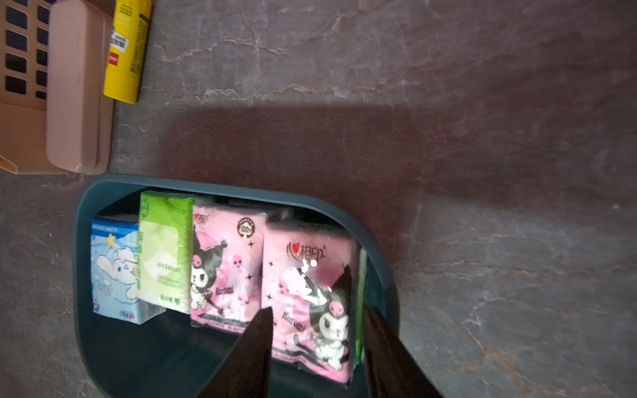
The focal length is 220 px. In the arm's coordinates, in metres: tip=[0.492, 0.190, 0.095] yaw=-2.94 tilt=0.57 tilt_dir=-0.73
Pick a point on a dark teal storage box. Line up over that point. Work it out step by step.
Dark teal storage box: pixel (160, 358)
Spot straight below the gripper: (327, 304)
Error right in the image ≈ -0.167 m
Error up in the image ≈ -0.090 m
Image right, in the arm's axes = (cos(yaw), sin(yaw)) = (cos(-2.94), sin(-2.94)) = (-0.980, -0.200)
Image up, in the arm's axes = (-sin(yaw), cos(yaw)) = (0.200, -0.980)
Move = error right * image right + error up * image up = -0.167 * (-0.980, -0.200) + (-0.090) * (0.200, -0.980) = (0.146, 0.122) m
Target = tip + move = (0.492, 0.190) + (0.146, 0.122) = (0.638, 0.312) m
Length of the move = sqrt(0.146^2 + 0.122^2) = 0.190 m
Already lined up (within 0.02 m)? 0.190 >= 0.02, so no
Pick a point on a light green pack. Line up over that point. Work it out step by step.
Light green pack: pixel (164, 253)
Spot straight below the gripper: (327, 304)
Error right in the image ≈ -0.114 m
Error up in the image ≈ 0.012 m
Image right, in the arm's axes = (cos(yaw), sin(yaw)) = (cos(-2.94), sin(-2.94)) = (-0.980, -0.200)
Image up, in the arm's axes = (-sin(yaw), cos(yaw)) = (0.200, -0.980)
Move = error right * image right + error up * image up = -0.114 * (-0.980, -0.200) + 0.012 * (0.200, -0.980) = (0.114, 0.011) m
Target = tip + move = (0.492, 0.190) + (0.114, 0.011) = (0.606, 0.201) m
Length of the move = sqrt(0.114^2 + 0.011^2) = 0.115 m
Already lined up (within 0.02 m)? 0.115 >= 0.02, so no
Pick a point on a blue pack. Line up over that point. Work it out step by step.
Blue pack: pixel (118, 303)
Spot straight below the gripper: (327, 304)
Error right in the image ≈ -0.166 m
Error up in the image ≈ -0.029 m
Image right, in the arm's axes = (cos(yaw), sin(yaw)) = (cos(-2.94), sin(-2.94)) = (-0.980, -0.200)
Image up, in the arm's axes = (-sin(yaw), cos(yaw)) = (0.200, -0.980)
Move = error right * image right + error up * image up = -0.166 * (-0.980, -0.200) + (-0.029) * (0.200, -0.980) = (0.157, 0.062) m
Target = tip + move = (0.492, 0.190) + (0.157, 0.062) = (0.649, 0.252) m
Length of the move = sqrt(0.157^2 + 0.062^2) = 0.169 m
Already lined up (within 0.02 m)? 0.169 >= 0.02, so no
